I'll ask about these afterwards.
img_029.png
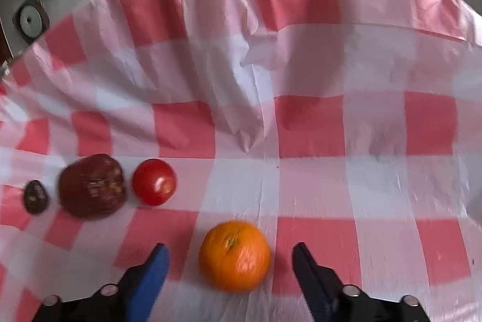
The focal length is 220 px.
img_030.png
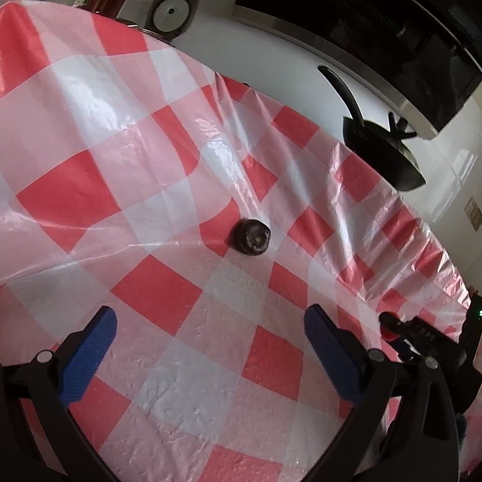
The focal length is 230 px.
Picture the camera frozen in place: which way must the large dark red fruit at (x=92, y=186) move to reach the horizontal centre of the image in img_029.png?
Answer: Right.
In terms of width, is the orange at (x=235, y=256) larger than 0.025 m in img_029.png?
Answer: Yes.
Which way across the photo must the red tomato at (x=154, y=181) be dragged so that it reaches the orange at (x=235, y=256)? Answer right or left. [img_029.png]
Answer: Right.
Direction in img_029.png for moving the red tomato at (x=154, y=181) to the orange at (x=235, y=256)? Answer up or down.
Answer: Down.
